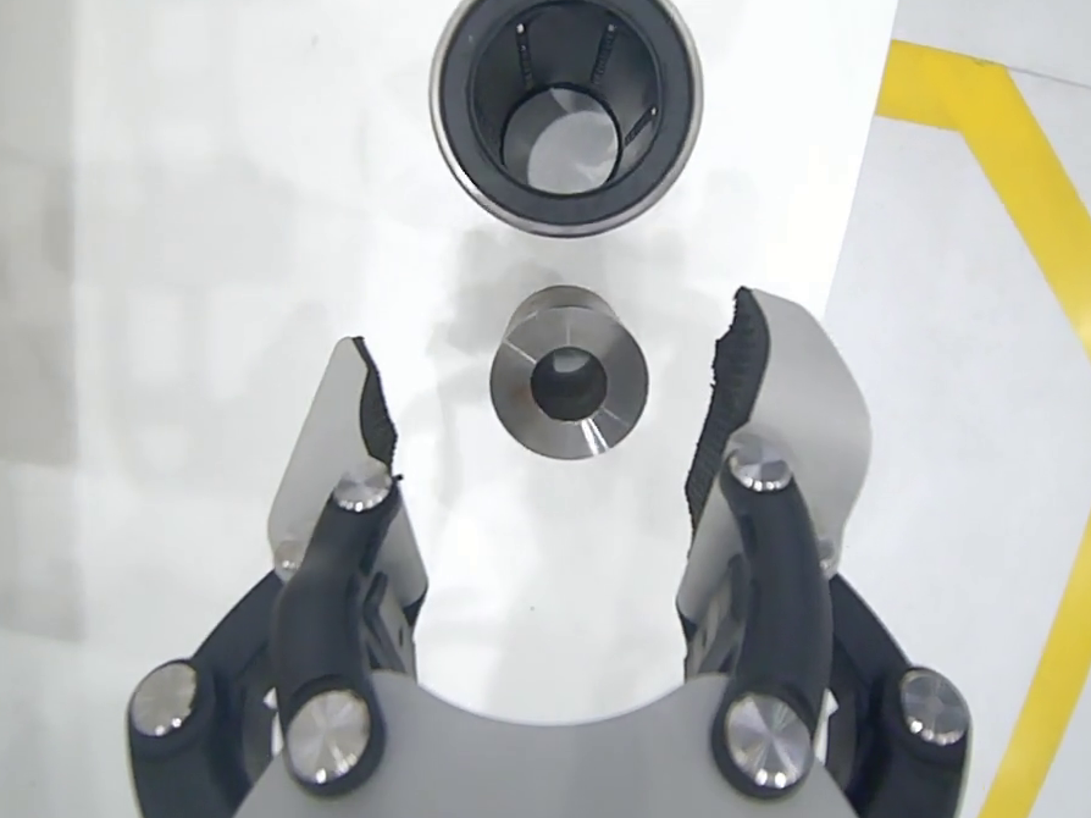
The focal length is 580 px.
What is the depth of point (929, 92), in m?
0.760
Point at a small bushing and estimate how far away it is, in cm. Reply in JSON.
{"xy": [572, 386], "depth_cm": 14.1}
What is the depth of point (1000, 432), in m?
0.831
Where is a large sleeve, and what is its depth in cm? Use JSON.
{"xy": [566, 114], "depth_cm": 17.3}
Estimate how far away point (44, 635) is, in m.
0.207
